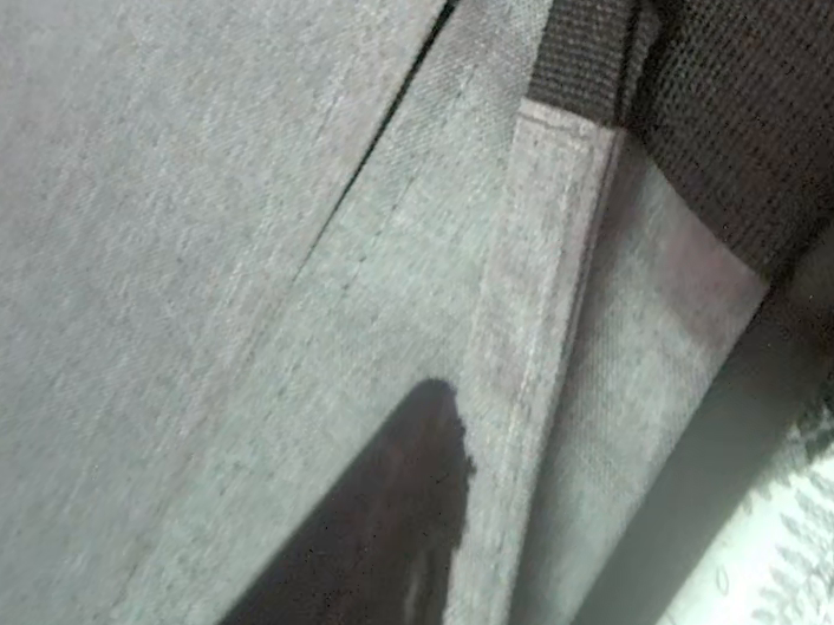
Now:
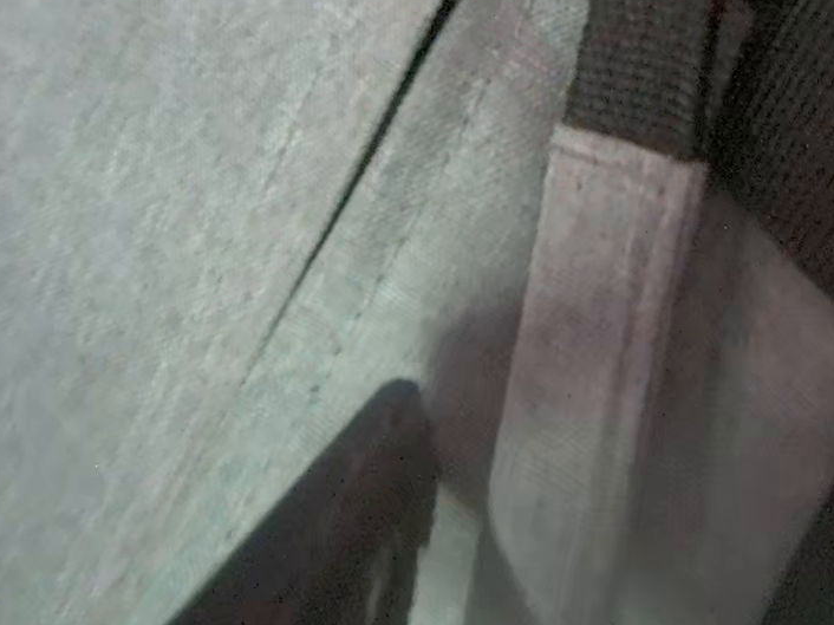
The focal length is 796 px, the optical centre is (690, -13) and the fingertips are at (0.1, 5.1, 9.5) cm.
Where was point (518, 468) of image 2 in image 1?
[485, 343]
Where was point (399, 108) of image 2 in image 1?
[412, 82]
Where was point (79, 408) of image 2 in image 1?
[176, 296]
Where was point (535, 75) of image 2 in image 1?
[510, 62]
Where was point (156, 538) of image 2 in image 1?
[229, 391]
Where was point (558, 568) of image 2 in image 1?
[512, 416]
